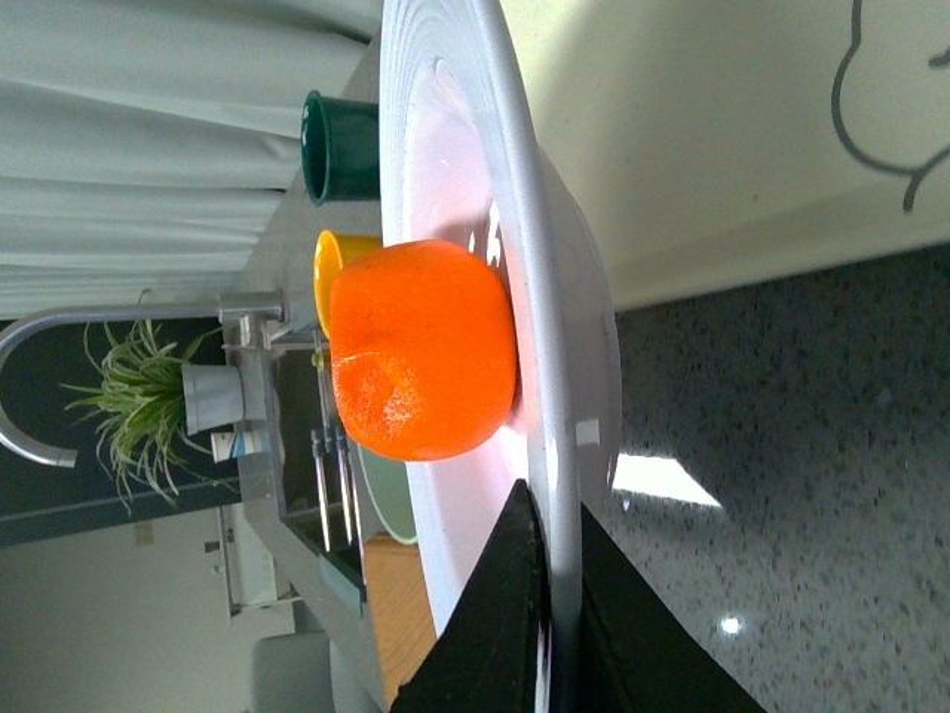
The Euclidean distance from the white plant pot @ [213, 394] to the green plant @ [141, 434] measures 178mm.
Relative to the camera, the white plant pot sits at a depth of 1436mm.
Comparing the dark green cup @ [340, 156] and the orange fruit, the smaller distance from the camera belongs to the orange fruit.
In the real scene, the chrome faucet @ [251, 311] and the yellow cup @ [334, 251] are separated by 551mm, point to point.
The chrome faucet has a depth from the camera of 889mm.
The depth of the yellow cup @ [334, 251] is 394mm.
